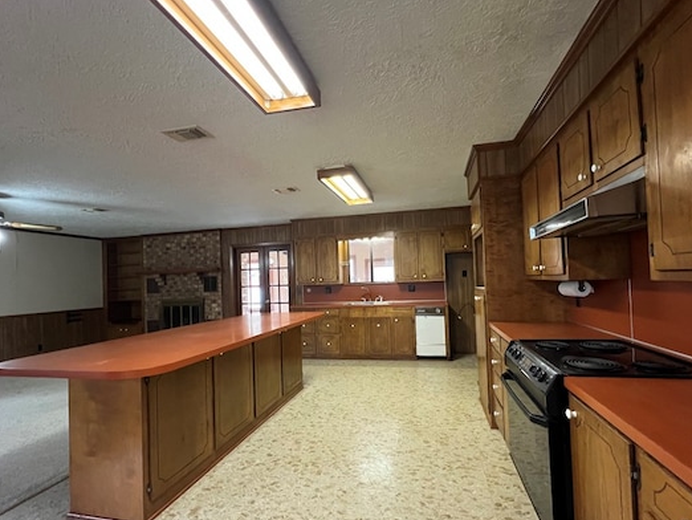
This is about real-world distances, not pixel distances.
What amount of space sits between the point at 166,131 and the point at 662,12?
9.09 feet

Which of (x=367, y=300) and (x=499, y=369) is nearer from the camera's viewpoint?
(x=499, y=369)

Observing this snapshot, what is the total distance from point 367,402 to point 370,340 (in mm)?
2063

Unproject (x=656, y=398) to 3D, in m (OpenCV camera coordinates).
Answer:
(1.04, 0.46, 1.12)

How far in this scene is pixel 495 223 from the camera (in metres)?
2.98

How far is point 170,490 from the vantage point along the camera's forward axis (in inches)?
83.7

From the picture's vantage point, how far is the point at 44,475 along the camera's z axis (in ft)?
8.19

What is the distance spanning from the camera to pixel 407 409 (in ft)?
11.3

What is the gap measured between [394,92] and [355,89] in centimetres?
24

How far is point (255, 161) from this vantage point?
10.8 feet

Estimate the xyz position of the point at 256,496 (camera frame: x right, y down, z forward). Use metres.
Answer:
(-0.55, 1.47, 2.13)

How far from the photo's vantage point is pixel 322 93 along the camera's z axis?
7.06 ft

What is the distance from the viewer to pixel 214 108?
2291mm

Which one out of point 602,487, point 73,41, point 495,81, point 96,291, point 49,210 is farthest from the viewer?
point 96,291

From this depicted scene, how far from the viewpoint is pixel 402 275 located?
5949mm

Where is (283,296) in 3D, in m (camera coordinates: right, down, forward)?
(-1.23, 0.74, 6.93)

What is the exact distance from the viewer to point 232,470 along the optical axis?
2.45 m

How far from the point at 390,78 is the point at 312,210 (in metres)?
3.75

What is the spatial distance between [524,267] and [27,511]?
3.79m

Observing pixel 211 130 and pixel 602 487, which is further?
pixel 211 130

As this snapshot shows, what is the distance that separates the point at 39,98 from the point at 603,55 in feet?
9.86

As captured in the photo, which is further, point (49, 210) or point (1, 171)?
point (49, 210)

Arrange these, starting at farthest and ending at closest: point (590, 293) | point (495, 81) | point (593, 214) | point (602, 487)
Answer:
point (590, 293)
point (495, 81)
point (593, 214)
point (602, 487)
